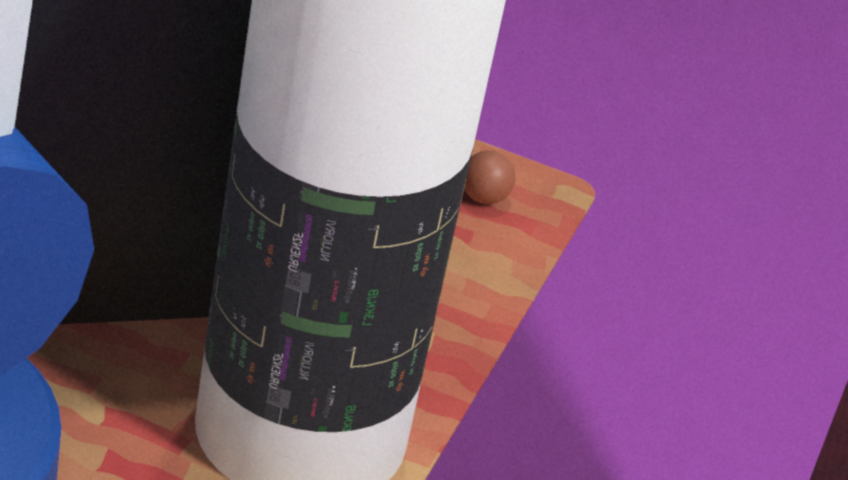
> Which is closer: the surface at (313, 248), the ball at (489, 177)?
The surface at (313, 248).
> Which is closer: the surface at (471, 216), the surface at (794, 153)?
The surface at (471, 216).
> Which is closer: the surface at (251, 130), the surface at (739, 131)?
The surface at (251, 130).
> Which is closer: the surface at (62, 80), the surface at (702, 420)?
The surface at (62, 80).
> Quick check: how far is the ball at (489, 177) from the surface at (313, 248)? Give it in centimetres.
Roughly 25.1 cm.
